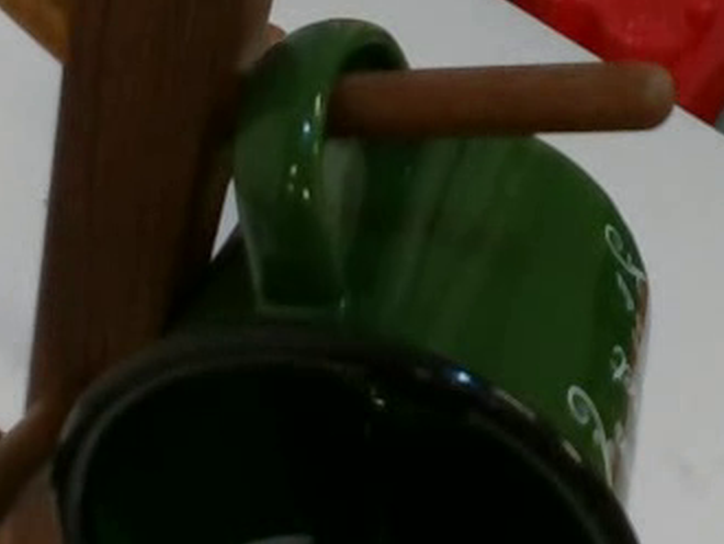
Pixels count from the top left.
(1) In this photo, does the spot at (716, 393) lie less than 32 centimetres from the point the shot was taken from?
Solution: No.
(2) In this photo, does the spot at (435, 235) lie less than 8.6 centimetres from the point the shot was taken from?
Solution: No.
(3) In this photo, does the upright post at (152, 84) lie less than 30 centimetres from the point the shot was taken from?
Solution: Yes.
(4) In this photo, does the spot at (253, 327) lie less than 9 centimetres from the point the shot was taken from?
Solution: No.
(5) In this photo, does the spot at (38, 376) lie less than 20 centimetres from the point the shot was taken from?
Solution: No.
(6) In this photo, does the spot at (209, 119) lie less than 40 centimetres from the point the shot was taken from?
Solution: Yes.
